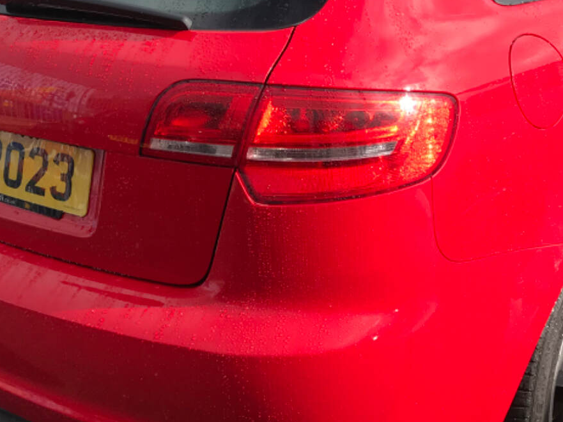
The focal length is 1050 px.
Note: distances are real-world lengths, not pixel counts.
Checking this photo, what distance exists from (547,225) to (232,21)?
0.71 meters

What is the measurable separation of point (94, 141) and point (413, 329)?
2.15 feet

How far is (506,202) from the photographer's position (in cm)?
188

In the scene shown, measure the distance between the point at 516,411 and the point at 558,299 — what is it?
24 cm

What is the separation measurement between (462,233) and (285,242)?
32 cm

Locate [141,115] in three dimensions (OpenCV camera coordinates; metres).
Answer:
(-0.24, -0.17, 1.82)

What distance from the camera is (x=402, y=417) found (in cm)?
182

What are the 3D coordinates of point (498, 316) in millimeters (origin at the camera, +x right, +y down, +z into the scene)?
(398, 194, 1899)

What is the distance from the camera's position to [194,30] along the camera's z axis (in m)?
1.85

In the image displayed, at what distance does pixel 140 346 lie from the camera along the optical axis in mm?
1841

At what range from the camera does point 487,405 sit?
6.39 feet

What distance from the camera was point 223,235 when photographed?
1.78 meters

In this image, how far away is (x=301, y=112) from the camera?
172 cm

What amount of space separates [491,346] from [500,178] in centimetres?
31

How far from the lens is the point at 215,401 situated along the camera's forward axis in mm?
1804

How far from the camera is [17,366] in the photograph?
205 cm

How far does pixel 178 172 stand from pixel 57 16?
468 millimetres

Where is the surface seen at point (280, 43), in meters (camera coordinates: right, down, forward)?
(0.00, -0.29, 1.77)
